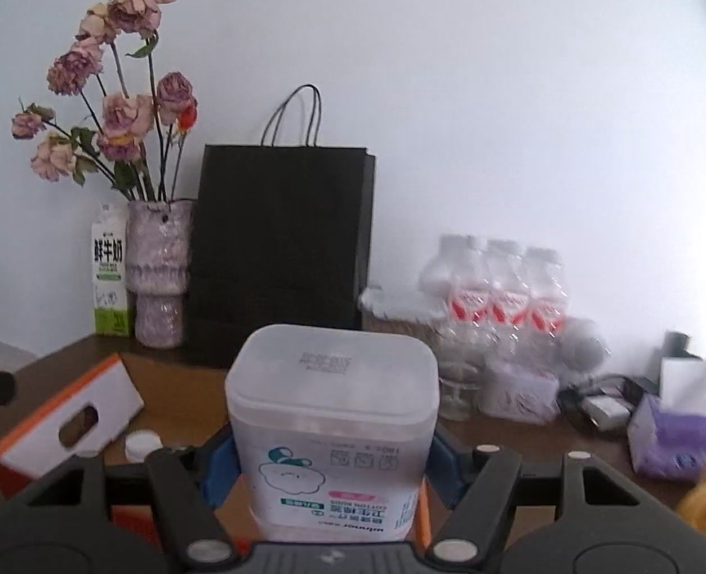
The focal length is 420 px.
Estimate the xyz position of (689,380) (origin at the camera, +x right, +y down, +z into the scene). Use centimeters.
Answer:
(43.5, 10.5, 39.7)

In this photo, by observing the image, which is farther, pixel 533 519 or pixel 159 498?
pixel 533 519

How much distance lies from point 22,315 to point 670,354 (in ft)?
4.754

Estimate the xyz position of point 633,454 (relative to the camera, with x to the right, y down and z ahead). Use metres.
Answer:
(0.365, 0.203, 0.418)

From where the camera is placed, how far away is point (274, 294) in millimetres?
581

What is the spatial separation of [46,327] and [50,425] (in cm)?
72.2

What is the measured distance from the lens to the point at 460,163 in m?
0.606

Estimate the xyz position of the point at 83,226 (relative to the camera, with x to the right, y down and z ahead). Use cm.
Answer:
(-56.7, -14.1, 75.2)

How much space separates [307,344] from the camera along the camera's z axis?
0.118 m

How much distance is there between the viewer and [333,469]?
10.4 cm

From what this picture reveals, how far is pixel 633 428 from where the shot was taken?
1.478 feet

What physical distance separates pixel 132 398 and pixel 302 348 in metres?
0.400

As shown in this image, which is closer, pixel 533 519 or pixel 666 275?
pixel 533 519

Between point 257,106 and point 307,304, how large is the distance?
0.348m

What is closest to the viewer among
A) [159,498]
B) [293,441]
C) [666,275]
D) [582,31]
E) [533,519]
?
[159,498]

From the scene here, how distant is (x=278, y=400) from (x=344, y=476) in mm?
28

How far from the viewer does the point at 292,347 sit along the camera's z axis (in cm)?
11.7

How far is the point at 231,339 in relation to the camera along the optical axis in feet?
1.976

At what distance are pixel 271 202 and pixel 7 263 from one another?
83.2 cm

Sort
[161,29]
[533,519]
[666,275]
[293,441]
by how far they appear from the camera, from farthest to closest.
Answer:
1. [161,29]
2. [666,275]
3. [533,519]
4. [293,441]

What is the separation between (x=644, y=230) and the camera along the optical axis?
0.565 metres

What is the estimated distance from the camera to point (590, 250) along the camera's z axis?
0.590 m

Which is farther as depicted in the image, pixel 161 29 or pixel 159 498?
pixel 161 29
